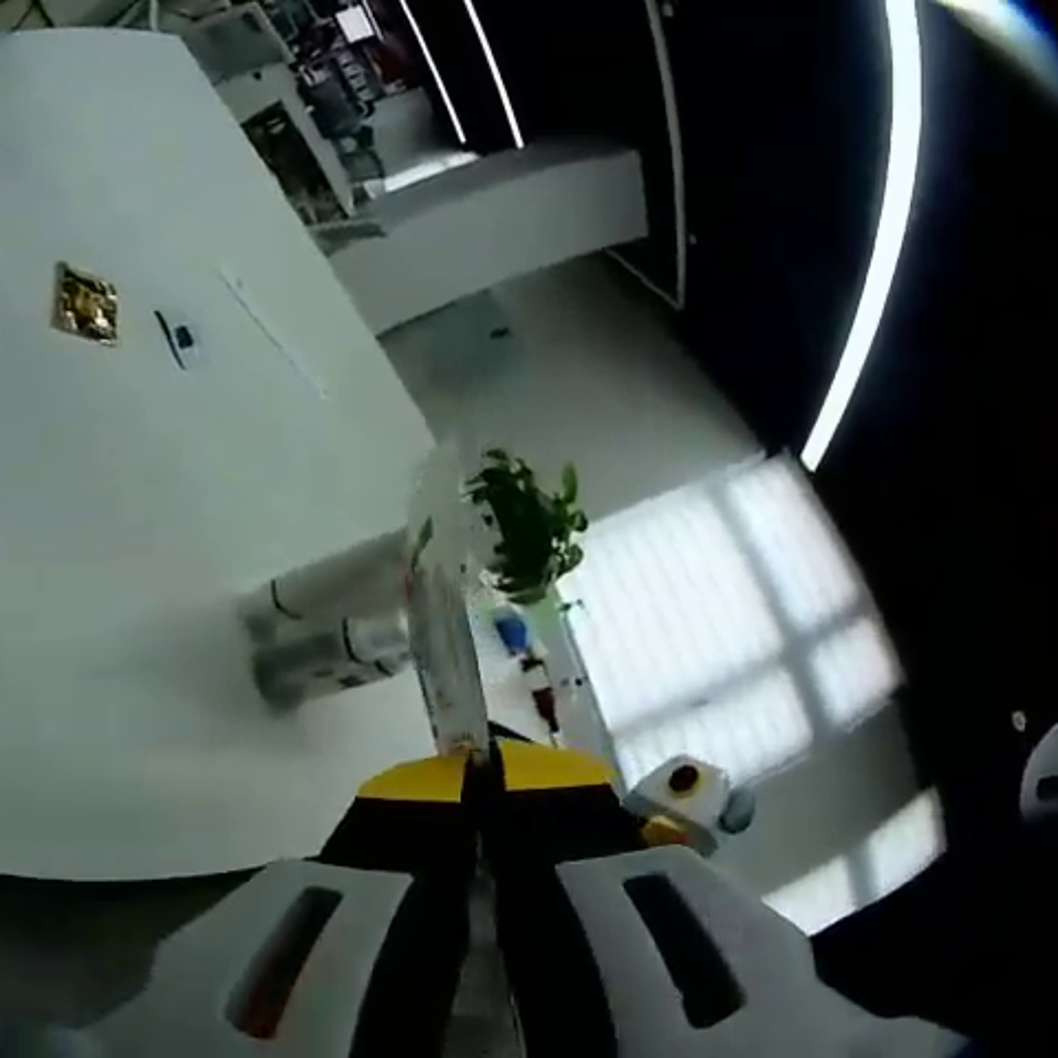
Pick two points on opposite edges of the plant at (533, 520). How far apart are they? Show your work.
Actual size ~ 34.3 cm
Edges: (513, 456), (553, 580)
Size in the image = sqrt((553 - 513)**2 + (580 - 456)**2) = 130 px
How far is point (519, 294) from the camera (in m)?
3.70
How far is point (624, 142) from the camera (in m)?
2.35
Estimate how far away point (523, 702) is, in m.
1.28
